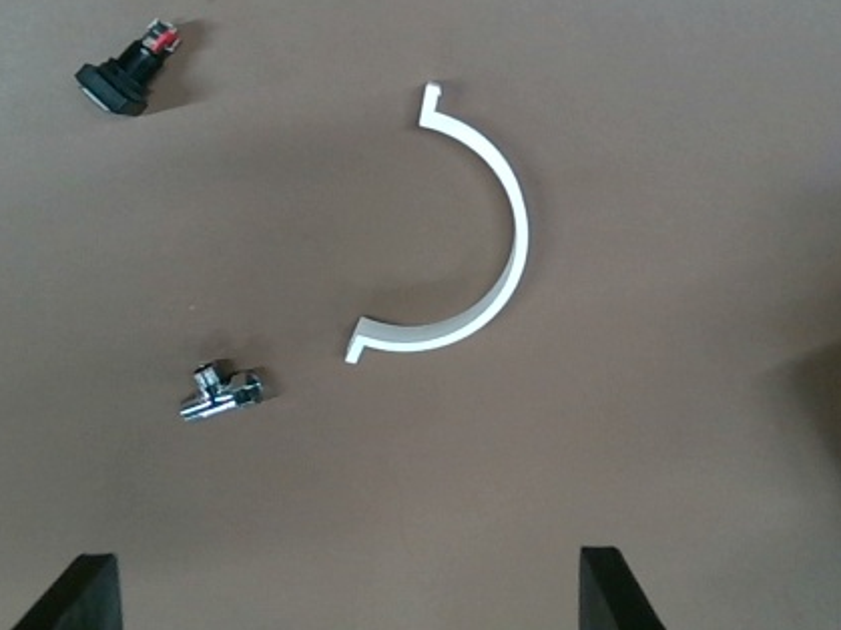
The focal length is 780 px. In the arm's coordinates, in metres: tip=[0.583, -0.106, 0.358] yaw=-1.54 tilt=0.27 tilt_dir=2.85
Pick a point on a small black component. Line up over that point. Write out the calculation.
Small black component: at (119, 83)
Going straight down, the gripper lands at: (434, 181)
Error right in the image ≈ -0.186 m
Error up in the image ≈ 0.070 m
Image right, in the arm's axes = (cos(yaw), sin(yaw)) = (cos(-1.54), sin(-1.54)) = (0.031, -1.000)
Image up, in the arm's axes = (-sin(yaw), cos(yaw)) = (1.000, 0.031)
Move = error right × image right + error up × image up = -0.186 × (0.031, -1.000) + 0.070 × (1.000, 0.031) = (0.064, 0.188) m
New position = tip + move = (0.583, -0.106) + (0.064, 0.188) = (0.647, 0.082) m
Distance to move = √(0.064² + 0.188²) = 0.199 m
Lined up to begin with (within 0.02 m)? 0.199 ≥ 0.02, so no
